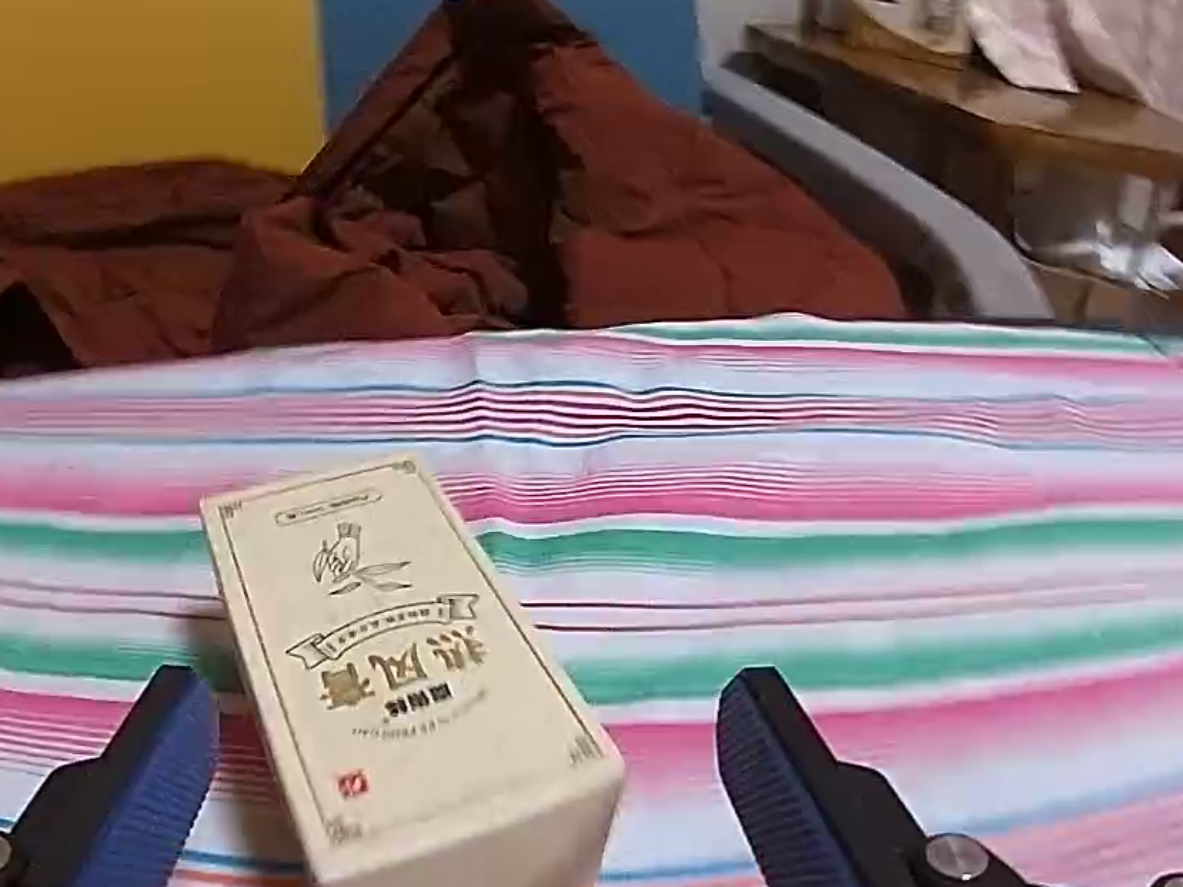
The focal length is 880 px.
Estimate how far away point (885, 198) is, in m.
0.529
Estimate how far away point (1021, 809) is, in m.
0.159
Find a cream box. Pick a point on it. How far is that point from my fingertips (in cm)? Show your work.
Where the fingertips would meet: at (470, 684), depth ≈ 12.9 cm
Cream box: at (448, 775), depth ≈ 12.9 cm
Forward = object depth - fingertip depth = 12.9 - 12.9 = 0.0 cm
Right of the fingertips ≈ -0.3 cm
Down from the fingertips ≈ 1.5 cm
Distance = √(forward² + right² + down²) = √(0.0² + (-0.3)² + 1.5²) = 1.5 cm
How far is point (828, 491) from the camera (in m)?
0.255
